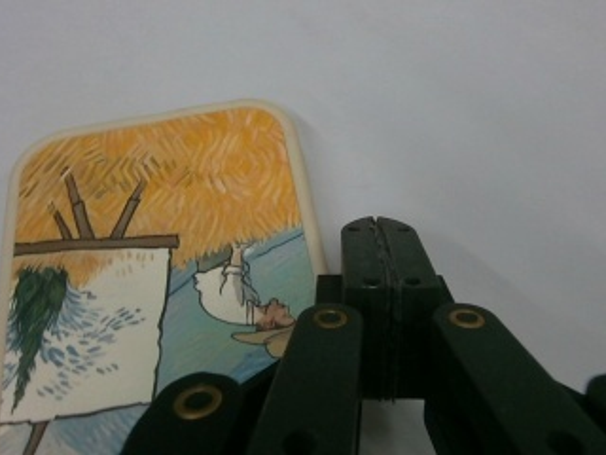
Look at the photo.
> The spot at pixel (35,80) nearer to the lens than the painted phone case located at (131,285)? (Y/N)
N
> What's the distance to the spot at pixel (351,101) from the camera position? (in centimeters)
Depth: 17.1 cm.
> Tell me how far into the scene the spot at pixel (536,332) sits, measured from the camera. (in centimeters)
Roughly 13.0 cm from the viewpoint.
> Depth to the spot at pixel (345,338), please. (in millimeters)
That's 68 mm.
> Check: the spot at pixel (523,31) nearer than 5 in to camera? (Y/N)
N
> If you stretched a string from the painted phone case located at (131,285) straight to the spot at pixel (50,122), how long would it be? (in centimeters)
About 10.2 cm apart.
